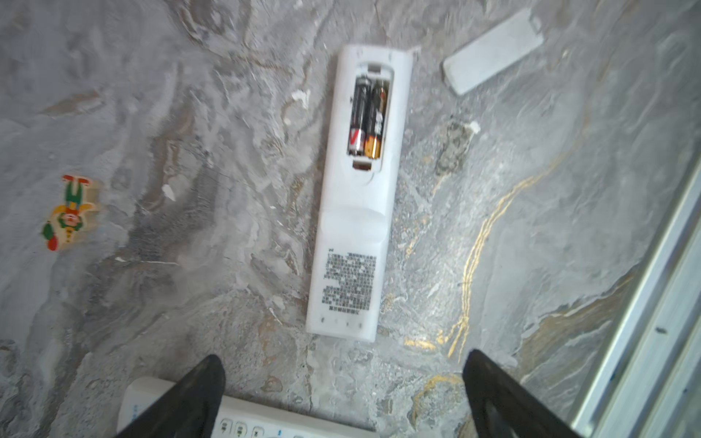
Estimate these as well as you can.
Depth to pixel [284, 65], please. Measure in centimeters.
17.6 centimeters
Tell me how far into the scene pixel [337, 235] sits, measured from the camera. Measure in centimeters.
16.1 centimeters
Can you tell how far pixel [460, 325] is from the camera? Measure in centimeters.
17.9 centimeters
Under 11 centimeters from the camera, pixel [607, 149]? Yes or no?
no
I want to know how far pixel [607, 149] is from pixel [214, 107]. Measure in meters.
0.278 meters
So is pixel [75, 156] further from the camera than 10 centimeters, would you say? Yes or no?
yes
